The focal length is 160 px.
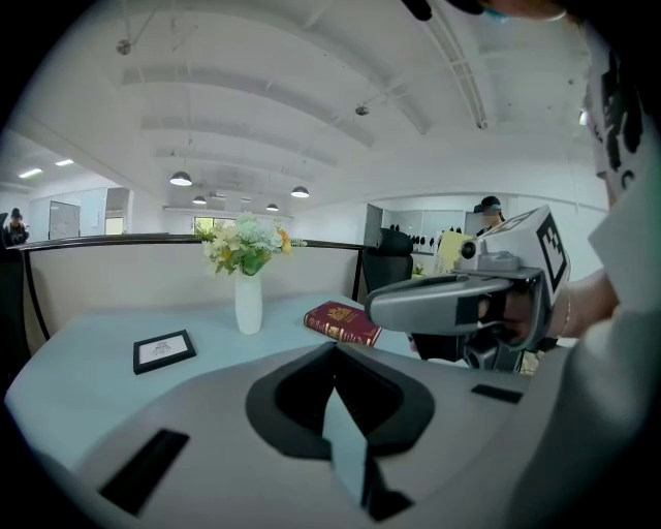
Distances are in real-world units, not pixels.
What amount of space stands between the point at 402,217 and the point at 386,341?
5327 millimetres

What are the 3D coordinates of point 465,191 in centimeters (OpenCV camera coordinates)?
(254.4, -141.8, 226.2)

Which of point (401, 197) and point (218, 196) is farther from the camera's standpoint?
point (218, 196)

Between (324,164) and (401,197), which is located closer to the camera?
(401,197)

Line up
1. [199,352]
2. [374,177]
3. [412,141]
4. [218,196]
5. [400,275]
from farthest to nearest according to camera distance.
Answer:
1. [218,196]
2. [374,177]
3. [412,141]
4. [400,275]
5. [199,352]

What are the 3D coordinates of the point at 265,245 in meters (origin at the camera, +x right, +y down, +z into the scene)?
(-0.143, -0.045, 0.322)

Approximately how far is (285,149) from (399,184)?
300.2 centimetres

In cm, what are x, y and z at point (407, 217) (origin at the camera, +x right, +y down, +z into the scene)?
(252.0, -161.4, 476.7)

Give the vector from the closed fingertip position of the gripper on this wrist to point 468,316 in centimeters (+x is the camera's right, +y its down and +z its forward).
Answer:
(6.5, -2.6, -4.4)

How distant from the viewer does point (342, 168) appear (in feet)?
13.785

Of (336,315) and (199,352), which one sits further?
(336,315)

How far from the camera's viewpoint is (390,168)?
3260 millimetres

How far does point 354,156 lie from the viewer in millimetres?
3850

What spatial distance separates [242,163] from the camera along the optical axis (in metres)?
3.797

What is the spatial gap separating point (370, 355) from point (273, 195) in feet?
21.855

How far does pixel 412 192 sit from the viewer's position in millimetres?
3012

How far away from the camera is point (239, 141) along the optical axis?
3.001 metres

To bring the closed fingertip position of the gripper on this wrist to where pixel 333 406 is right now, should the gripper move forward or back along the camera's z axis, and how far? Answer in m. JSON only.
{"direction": "forward", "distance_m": 0.110}

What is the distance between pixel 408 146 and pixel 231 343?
4.347 m

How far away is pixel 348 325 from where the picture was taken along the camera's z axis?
43.8cm

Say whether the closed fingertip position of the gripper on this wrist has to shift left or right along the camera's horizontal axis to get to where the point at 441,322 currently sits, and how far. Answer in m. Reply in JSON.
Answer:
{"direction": "right", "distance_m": 0.049}

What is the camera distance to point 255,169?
4090 mm

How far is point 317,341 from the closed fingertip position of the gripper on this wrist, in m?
0.348

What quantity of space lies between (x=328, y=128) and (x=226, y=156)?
121.02 inches

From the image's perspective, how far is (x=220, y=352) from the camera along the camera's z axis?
30.0 cm

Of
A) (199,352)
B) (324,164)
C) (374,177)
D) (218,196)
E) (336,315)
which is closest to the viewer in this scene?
(199,352)

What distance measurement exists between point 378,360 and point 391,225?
571.4 centimetres
